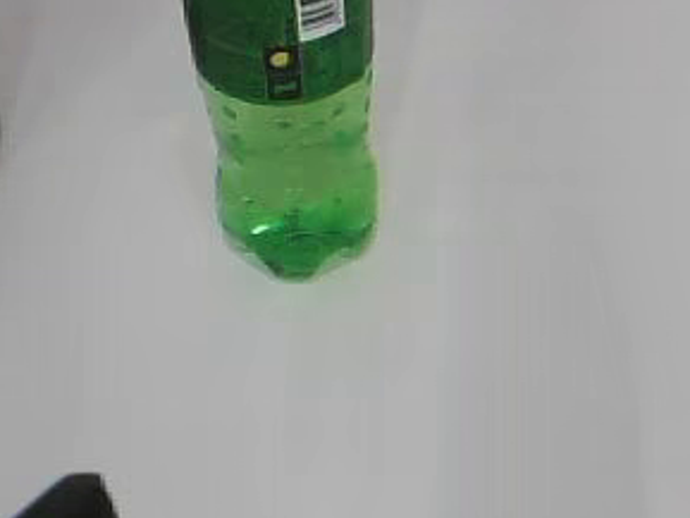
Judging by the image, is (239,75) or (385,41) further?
(385,41)

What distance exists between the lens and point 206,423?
1.288ft

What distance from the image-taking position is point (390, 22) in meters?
0.518

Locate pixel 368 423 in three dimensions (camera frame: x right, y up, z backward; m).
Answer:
(0.008, -0.055, -0.390)

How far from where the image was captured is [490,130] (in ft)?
1.555

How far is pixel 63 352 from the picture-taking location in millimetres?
414

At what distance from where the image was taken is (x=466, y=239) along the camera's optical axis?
0.438 metres

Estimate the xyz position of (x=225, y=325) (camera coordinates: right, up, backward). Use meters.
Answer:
(-0.042, -0.024, -0.417)

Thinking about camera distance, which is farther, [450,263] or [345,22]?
[450,263]

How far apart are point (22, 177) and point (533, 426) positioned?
8.67 inches

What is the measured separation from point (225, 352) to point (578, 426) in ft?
0.409

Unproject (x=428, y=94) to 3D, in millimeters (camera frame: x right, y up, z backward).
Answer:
(35, 68, -489)

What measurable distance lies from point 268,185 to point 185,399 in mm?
78

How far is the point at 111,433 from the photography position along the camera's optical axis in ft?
1.287

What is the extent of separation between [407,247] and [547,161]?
0.235 ft

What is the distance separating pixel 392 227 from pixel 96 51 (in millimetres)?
158

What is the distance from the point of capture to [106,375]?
407 mm

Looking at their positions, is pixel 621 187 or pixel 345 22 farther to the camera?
pixel 621 187

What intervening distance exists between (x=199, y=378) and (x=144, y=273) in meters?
0.052

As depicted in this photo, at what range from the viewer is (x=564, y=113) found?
0.479 meters

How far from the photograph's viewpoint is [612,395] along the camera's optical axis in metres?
0.393
